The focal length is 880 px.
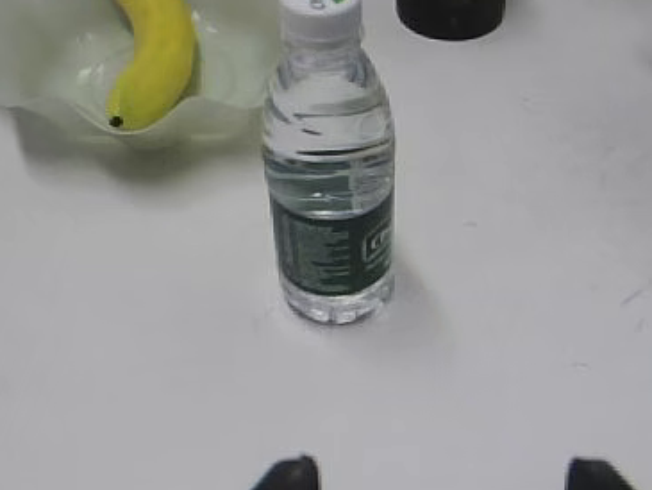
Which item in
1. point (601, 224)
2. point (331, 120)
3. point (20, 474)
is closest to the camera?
point (331, 120)

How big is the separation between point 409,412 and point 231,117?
200 mm

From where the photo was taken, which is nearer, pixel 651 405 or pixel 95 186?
pixel 651 405

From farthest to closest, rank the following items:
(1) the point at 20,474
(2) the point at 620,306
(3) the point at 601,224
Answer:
(3) the point at 601,224 > (2) the point at 620,306 > (1) the point at 20,474

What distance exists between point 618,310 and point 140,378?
0.790 feet

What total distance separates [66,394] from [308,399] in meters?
0.112

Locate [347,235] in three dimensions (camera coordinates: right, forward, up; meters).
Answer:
(0.010, 0.394, 0.004)

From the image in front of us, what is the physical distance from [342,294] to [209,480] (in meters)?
0.105

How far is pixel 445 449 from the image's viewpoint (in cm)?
39.2

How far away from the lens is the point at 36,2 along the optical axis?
0.590m

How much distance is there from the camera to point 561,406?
15.91 inches

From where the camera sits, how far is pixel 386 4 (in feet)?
2.106

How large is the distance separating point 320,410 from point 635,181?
0.238m

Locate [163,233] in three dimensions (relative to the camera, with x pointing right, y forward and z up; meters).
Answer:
(-0.088, 0.493, 0.006)

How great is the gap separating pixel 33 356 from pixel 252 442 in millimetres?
119

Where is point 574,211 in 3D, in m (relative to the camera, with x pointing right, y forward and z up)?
(0.141, 0.491, 0.019)

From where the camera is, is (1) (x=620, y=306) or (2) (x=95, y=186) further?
(2) (x=95, y=186)

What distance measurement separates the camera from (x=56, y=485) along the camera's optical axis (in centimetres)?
39.2

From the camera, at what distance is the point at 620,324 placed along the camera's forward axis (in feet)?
1.426

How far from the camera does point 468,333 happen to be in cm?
43.6

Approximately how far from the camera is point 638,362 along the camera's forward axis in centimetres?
41.9

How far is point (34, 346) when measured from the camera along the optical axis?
0.445 metres

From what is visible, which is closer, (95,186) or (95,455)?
(95,455)
